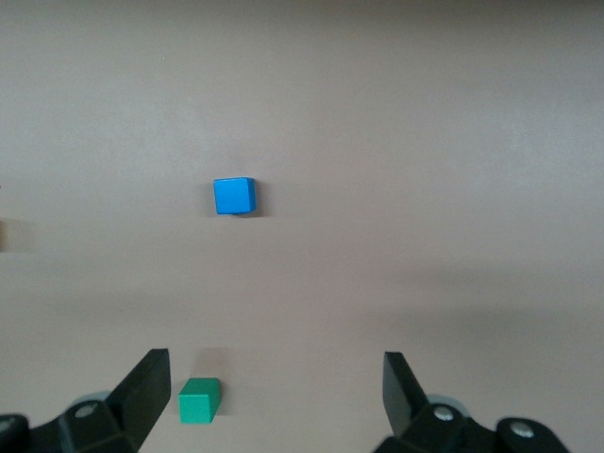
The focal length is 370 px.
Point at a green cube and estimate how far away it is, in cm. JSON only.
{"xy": [199, 401], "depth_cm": 56.2}
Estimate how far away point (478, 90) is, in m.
0.533
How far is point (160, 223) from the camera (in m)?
0.577
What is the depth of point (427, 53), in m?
0.530
